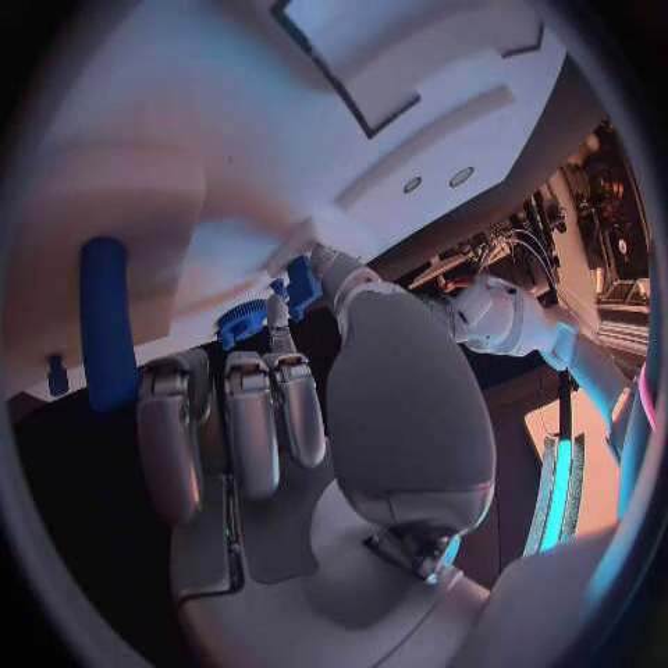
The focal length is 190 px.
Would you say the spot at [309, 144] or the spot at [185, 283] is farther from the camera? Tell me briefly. The spot at [185, 283] is farther.
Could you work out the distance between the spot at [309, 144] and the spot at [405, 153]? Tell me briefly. Straight line: 51 mm.
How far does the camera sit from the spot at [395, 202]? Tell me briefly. Depth: 116 mm.
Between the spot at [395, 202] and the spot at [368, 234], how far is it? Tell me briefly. ~40 mm
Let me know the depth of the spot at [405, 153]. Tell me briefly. 73 mm or so.
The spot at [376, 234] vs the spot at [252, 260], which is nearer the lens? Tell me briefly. That's the spot at [252, 260].
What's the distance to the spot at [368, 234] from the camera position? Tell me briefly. Close to 153 mm.
